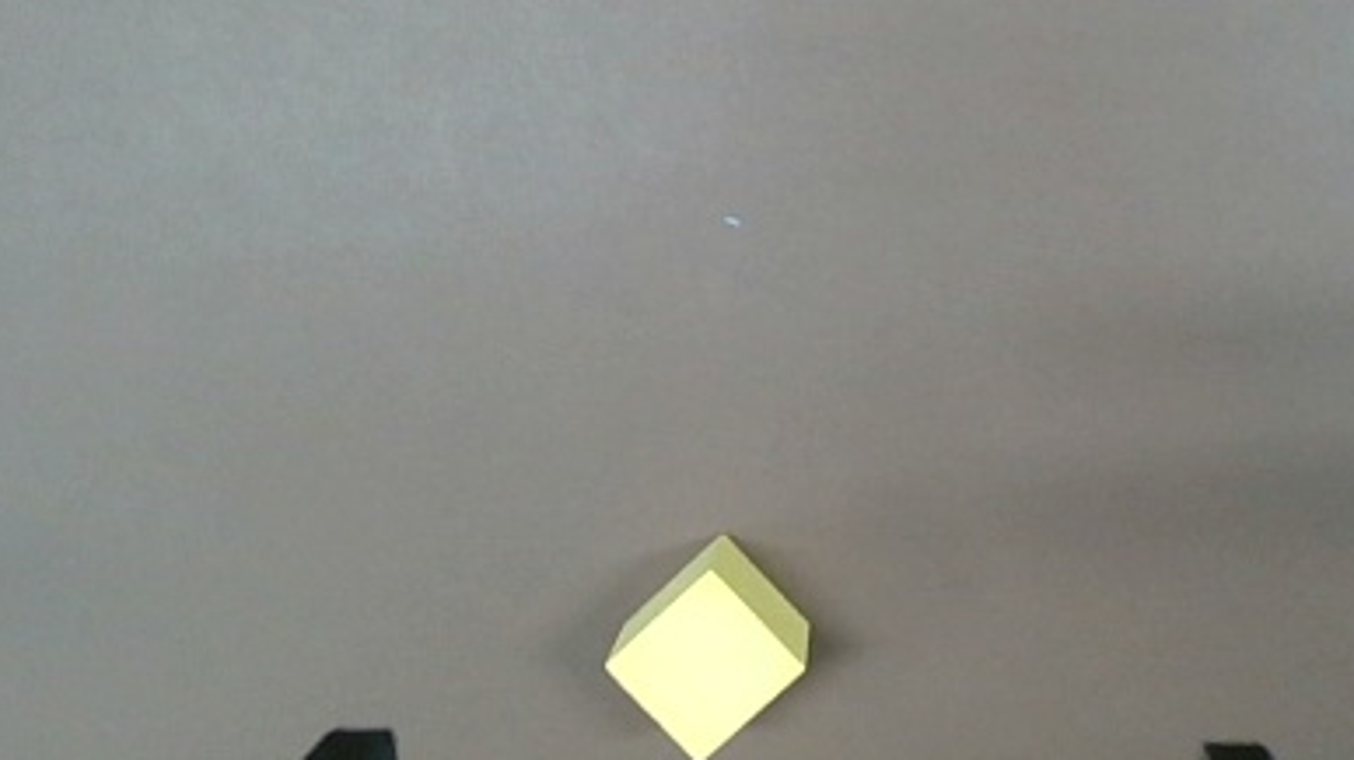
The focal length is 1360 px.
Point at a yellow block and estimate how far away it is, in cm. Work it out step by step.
Pixel: (708, 649)
Edge pixels: (648, 715), (776, 586)
Apparent size = √((776 - 648)² + (715 - 586)²) = 182 px
Real size ≈ 7.8 cm
Depth = focal length × real size / apparent size = 1360 × 7.8 / 182 = 58.3 cm
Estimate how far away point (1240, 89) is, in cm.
62.2
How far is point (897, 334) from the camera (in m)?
0.629
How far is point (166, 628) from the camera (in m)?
0.633
